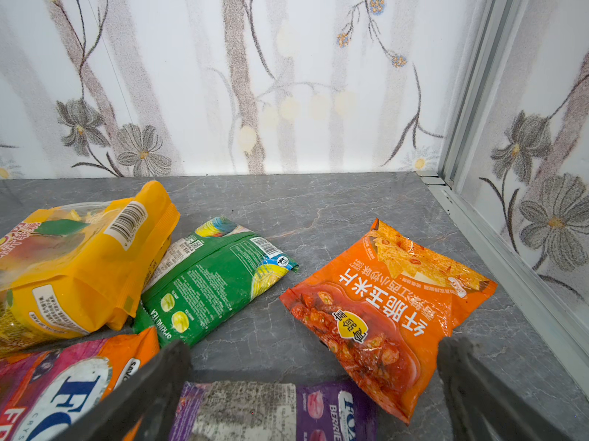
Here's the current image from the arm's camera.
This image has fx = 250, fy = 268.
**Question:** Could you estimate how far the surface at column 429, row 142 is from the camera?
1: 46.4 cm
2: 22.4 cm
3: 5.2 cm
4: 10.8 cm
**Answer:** 1: 46.4 cm

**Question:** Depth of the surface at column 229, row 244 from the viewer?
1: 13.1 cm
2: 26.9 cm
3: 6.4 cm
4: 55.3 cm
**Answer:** 2: 26.9 cm

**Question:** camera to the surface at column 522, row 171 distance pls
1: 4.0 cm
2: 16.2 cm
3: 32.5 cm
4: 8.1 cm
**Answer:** 3: 32.5 cm

